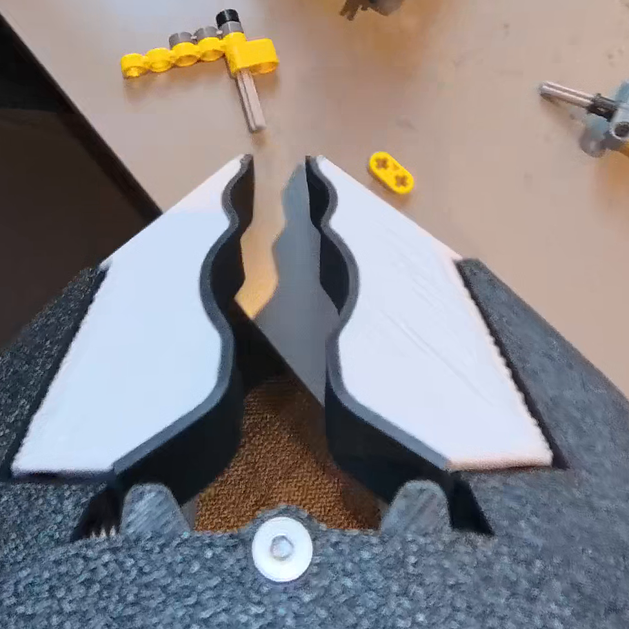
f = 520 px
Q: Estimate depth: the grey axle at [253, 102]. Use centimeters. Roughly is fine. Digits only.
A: 15
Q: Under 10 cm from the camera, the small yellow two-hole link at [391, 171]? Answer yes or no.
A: No.
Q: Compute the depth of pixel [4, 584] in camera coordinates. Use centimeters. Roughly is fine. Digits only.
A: 5
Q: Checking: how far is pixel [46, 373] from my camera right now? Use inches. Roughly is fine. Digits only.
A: 3
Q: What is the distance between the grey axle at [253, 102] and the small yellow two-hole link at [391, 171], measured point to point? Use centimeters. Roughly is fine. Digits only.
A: 5
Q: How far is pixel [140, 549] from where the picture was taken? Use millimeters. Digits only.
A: 56
